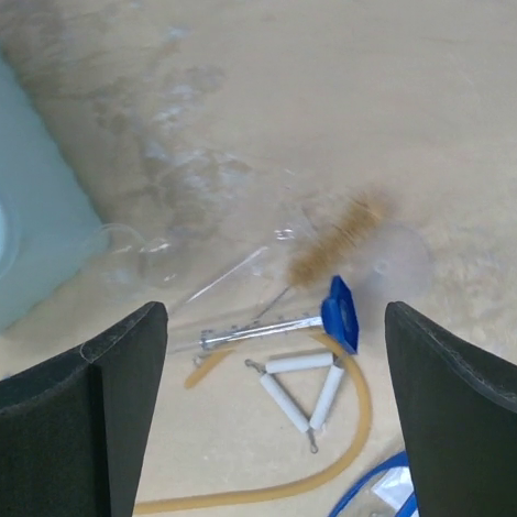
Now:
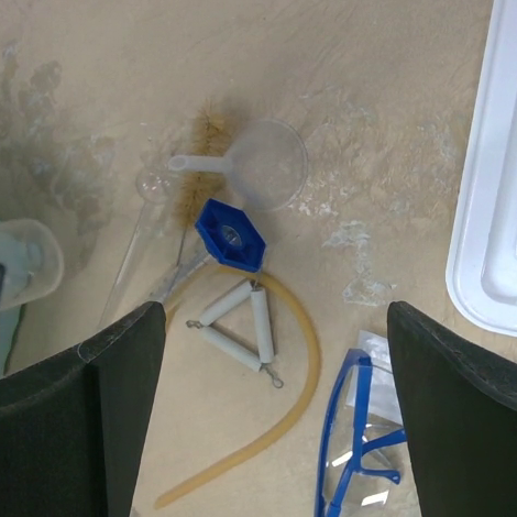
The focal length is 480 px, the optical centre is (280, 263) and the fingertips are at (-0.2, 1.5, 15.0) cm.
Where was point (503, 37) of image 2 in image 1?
out of view
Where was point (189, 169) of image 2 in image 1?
[326, 238]
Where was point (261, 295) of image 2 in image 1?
[340, 372]
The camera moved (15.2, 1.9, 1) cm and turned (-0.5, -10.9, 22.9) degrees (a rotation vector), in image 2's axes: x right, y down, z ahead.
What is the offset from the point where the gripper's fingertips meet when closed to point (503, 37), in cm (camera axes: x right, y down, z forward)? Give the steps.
Same point in image 1: out of view, so can't triangulate
Depth: about 24.8 cm
Right of the camera: about 11.7 cm
Down from the camera: about -11.8 cm
Offset = (right, down, depth) - fingertips = (11.7, -11.8, 24.8) - (-0.2, 1.5, 15.0) = (11.9, -13.3, 9.8) cm
Between the fingers? no
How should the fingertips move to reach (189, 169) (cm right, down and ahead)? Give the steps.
Same point in image 1: (326, 238)
Lens distortion: small
Corrected for the turn = (326, 238) rotated by (0.5, 10.9, -22.9) degrees = (404, 198)
Parallax in x = 404 - 189 = 215 px
Pixels from centre = 404 - 280 = 124 px
Depth = (focal length * move right - pixels from centre * move ahead) / parallax = (480 * 15.2 - 124 * 1) / 215 = (7296 - 124) / 215 = 7172 / 215 = 33.4 cm
Right of the camera = (x - centre x) * depth / focal length = (189 - 280) * 33.4 / 480 = -6.3 cm
Down from the camera = (y - centre y) * depth / focal length = (169 - 263) * 33.4 / 480 = -6.5 cm
Offset = (right, down, depth) - fingertips = (-6.3, -6.5, 33.4) - (-0.2, 1.5, 15.0) = (-6.1, -8.0, 18.4) cm
Between the fingers? no
